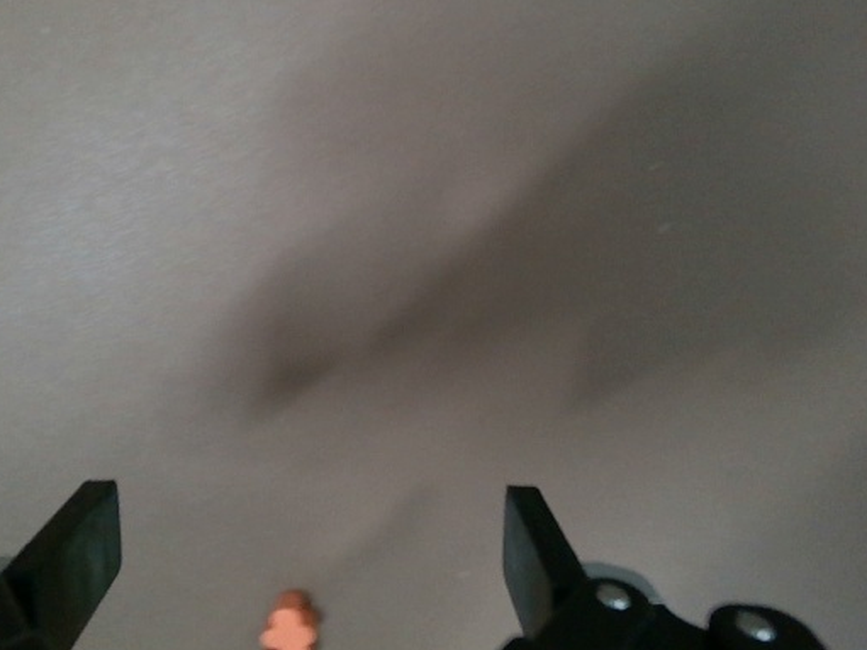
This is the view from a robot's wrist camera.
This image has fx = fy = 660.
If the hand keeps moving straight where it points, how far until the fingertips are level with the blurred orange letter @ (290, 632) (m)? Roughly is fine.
0.04 m
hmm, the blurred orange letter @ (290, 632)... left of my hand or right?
left
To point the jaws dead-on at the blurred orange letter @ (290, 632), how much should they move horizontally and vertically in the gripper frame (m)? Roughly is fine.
0.01 m to the left, 0.06 m down
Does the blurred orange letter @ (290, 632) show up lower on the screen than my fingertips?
yes
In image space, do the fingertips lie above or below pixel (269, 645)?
above
